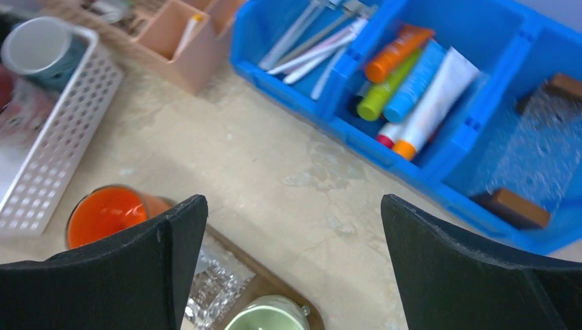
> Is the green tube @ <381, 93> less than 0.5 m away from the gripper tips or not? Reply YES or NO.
YES
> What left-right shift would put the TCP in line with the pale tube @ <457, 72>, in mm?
217 mm right
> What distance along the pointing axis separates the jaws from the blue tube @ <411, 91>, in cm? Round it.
24 cm
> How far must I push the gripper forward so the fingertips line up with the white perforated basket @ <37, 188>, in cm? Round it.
14 cm
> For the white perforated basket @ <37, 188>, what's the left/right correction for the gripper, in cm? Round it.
33 cm left
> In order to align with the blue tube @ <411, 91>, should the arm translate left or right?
right
